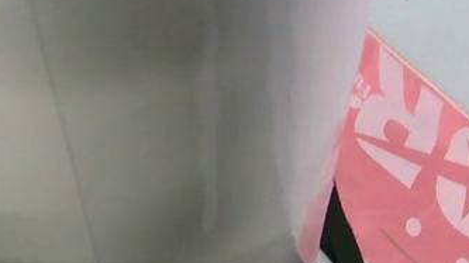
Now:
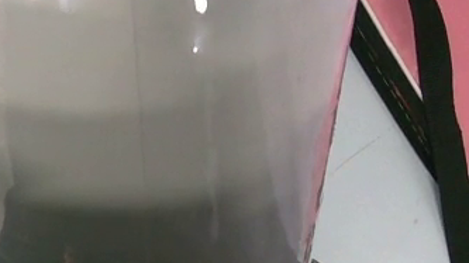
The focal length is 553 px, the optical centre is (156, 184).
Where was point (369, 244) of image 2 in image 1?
out of view
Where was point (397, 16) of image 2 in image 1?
hidden
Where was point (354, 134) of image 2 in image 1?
hidden
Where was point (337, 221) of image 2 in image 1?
out of view
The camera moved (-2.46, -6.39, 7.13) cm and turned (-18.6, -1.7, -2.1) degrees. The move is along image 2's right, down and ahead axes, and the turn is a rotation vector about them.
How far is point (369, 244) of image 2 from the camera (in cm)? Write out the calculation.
Same point in image 1: out of view, so can't triangulate
Estimated depth ≈ 35.3 cm
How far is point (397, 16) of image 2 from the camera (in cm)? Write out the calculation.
Same point in image 1: hidden, so can't triangulate
Estimated depth ≈ 32.3 cm
